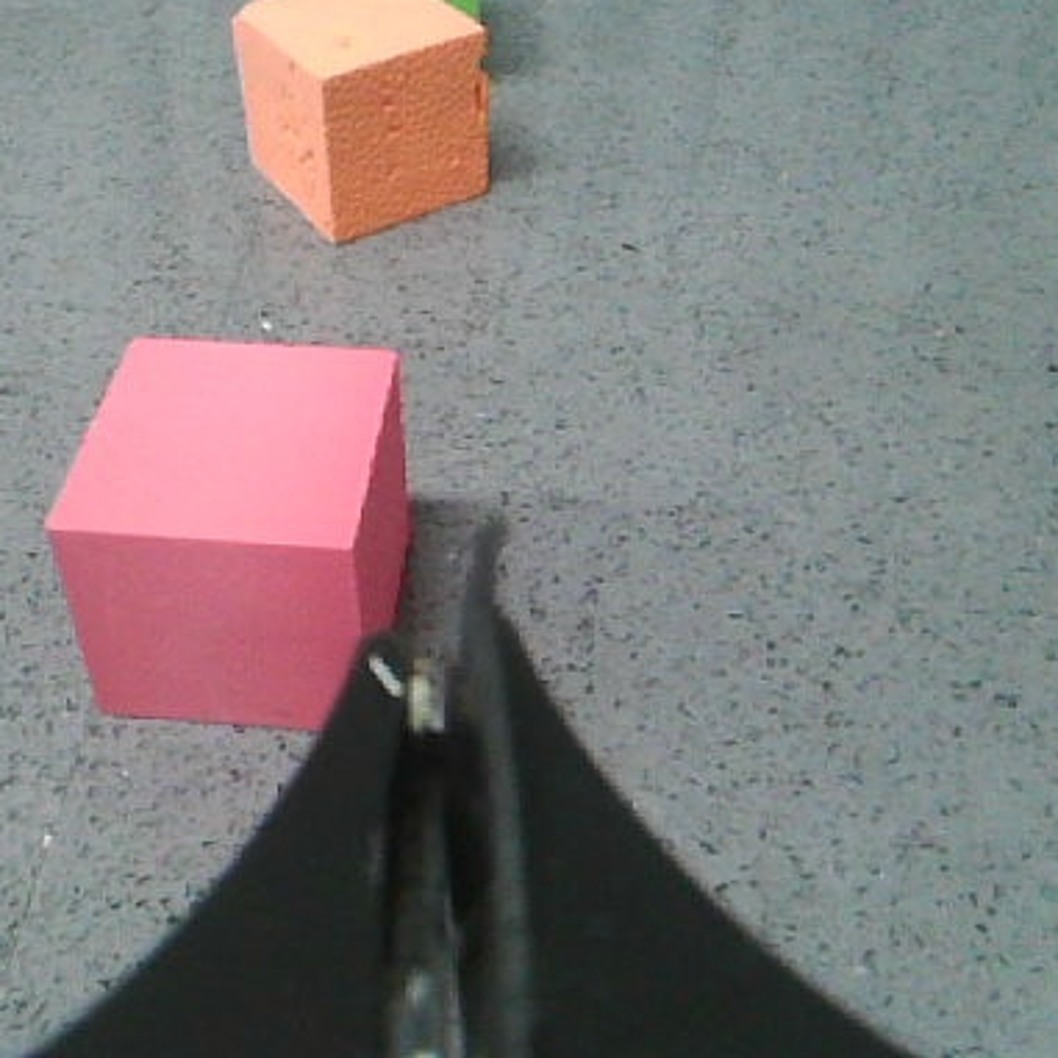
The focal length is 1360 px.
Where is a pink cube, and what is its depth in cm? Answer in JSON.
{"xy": [229, 529], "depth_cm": 26.5}
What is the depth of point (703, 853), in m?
0.273
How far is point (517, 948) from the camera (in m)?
0.070
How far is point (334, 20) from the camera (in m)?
0.436
